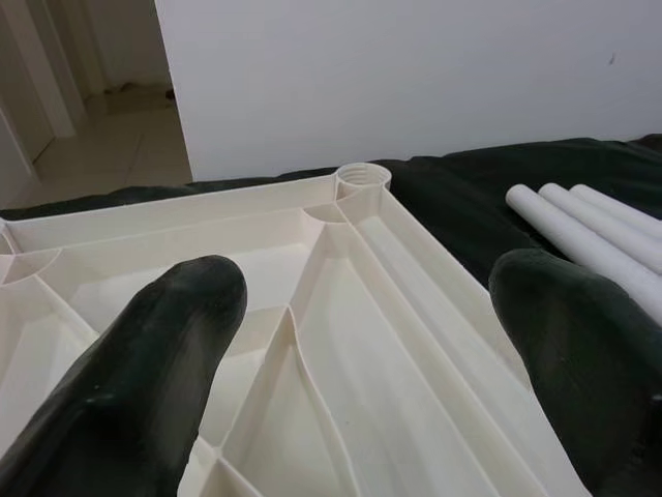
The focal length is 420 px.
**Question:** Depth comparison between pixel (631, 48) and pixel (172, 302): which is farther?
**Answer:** Pixel (631, 48)

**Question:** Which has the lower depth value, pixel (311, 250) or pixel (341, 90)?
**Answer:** Pixel (311, 250)

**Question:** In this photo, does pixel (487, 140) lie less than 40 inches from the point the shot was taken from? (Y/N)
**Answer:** Y

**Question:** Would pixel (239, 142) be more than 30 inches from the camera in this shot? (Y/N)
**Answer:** N

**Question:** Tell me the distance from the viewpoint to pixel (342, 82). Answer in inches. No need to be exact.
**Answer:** 18 inches

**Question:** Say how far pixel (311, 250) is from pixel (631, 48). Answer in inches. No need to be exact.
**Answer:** 19 inches

